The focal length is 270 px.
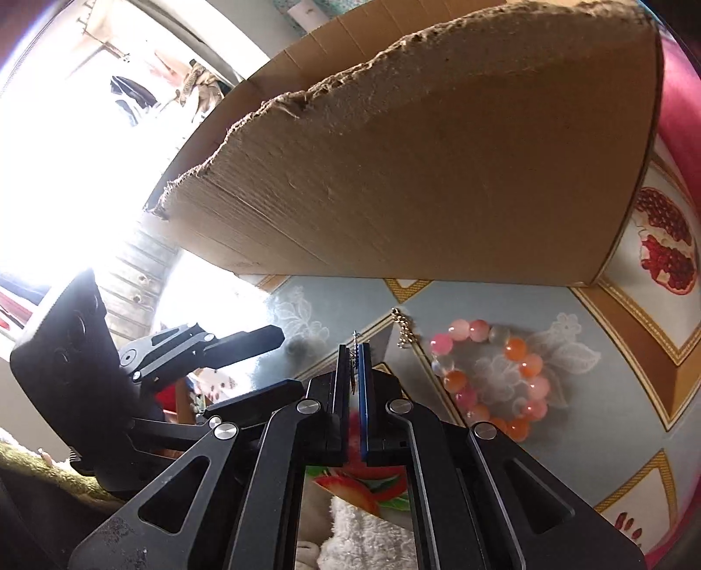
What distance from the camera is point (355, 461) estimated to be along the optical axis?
0.116m

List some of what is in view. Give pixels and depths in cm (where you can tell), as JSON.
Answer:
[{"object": "short beaded length", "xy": [405, 329], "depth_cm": 13.3}, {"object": "chain", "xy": [355, 347]}, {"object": "box", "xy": [438, 176], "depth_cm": 6.4}]

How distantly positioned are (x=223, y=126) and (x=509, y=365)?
1.045 ft

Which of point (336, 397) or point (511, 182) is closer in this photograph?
point (511, 182)

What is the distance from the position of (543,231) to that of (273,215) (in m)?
0.104

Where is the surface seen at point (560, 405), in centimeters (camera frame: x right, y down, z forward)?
(8.2, 4.7, 7.9)

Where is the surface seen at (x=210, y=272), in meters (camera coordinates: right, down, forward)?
(-0.179, -0.020, 0.292)

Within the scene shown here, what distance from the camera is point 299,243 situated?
5.22 inches

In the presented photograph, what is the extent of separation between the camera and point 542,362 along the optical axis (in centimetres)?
8.7

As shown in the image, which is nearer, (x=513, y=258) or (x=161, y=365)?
(x=513, y=258)

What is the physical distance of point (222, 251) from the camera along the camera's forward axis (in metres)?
0.183

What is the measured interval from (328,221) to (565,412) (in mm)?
126

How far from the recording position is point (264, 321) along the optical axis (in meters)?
0.196

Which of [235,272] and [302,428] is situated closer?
[302,428]

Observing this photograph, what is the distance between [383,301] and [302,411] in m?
0.084

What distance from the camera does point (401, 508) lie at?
0.309 ft

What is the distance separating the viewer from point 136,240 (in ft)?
5.790

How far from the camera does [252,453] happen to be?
0.065 metres
